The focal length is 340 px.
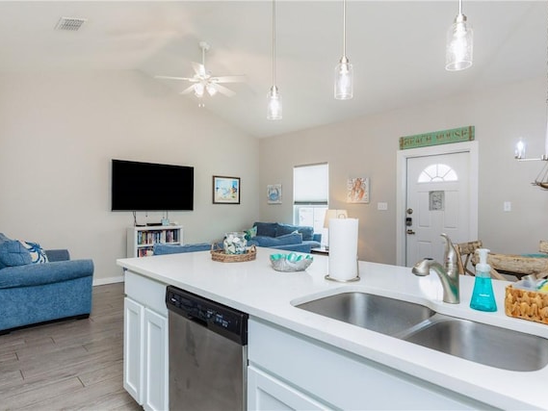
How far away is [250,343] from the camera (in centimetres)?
122

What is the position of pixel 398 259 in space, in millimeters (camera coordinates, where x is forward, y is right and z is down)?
(5095, 1846, 800)

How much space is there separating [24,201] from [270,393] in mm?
5005

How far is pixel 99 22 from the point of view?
147 inches

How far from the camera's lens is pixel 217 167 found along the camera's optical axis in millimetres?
6830

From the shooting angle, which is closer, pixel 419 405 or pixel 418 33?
pixel 419 405

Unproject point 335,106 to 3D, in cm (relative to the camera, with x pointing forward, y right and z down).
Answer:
(542, 98, -157)

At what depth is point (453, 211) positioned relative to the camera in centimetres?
466

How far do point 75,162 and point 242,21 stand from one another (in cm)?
322

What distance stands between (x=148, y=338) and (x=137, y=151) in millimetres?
4554

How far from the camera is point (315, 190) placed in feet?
21.2

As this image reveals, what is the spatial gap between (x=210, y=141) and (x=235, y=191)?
113cm

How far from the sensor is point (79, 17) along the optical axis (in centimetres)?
350

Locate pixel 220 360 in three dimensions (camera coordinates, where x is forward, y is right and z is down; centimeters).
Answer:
(134, -21, 60)

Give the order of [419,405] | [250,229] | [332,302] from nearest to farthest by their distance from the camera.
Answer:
[419,405], [332,302], [250,229]

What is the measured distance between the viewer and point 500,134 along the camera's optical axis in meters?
4.17

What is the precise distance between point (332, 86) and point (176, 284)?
405 centimetres

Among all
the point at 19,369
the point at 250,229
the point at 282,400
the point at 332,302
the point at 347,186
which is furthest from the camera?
the point at 250,229

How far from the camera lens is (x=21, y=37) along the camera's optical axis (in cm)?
368

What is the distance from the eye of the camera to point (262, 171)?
7.46 m

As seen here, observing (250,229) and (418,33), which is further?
(250,229)

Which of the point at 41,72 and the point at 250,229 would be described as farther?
the point at 250,229

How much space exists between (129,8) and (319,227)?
4.53 metres
